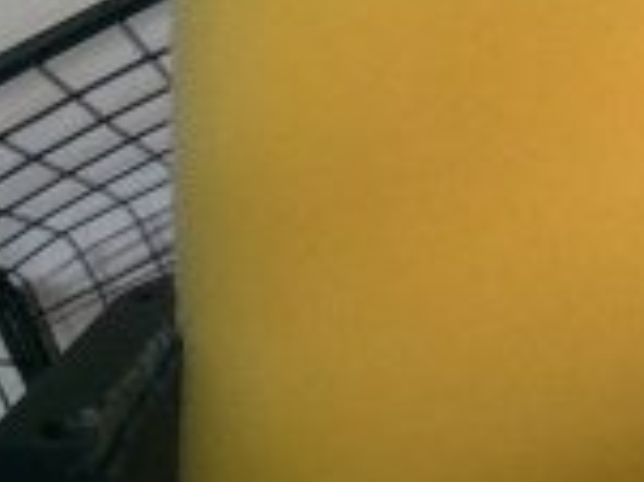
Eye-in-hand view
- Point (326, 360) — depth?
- 79 mm
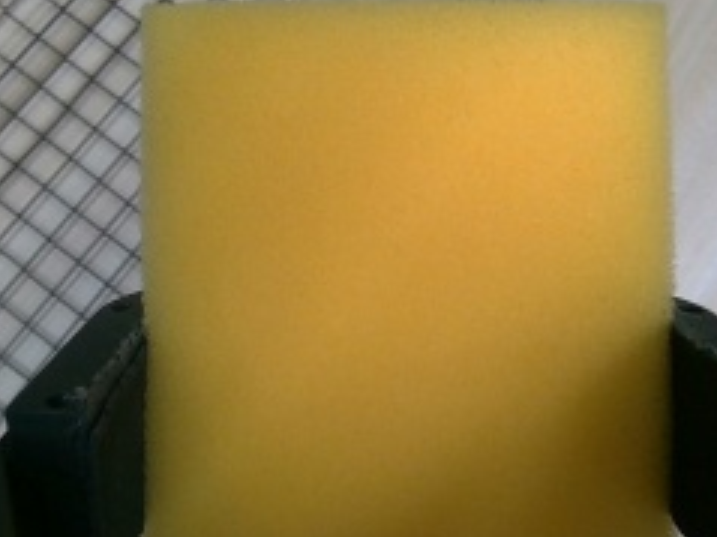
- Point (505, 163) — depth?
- 77 mm
